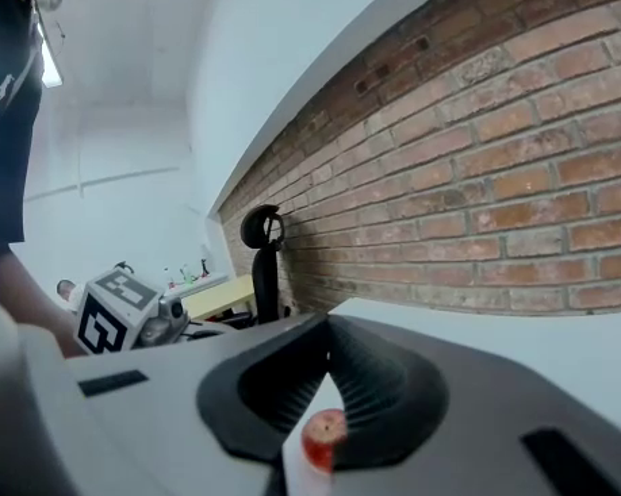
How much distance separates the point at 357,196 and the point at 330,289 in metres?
0.40

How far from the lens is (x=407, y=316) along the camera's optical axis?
0.48 m

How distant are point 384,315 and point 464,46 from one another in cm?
65.4

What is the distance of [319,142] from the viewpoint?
2.008ft

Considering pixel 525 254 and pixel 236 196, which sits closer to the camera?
pixel 525 254

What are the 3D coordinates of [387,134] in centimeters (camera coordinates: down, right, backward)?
(-27.0, 18.0, -41.6)

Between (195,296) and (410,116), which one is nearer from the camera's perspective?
(410,116)

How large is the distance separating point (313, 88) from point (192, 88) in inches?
77.59

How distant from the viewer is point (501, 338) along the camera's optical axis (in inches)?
10.72

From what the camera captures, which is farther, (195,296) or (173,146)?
(173,146)

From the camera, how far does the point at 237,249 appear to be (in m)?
1.86

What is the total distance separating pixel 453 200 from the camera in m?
0.34

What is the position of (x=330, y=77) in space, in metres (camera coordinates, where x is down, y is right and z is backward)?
(-0.454, 0.042, -0.434)

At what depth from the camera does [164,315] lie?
0.19 m

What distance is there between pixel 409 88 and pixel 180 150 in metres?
2.52

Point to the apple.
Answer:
(325, 431)

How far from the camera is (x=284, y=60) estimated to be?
16.81 inches

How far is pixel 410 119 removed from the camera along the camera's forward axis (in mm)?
357
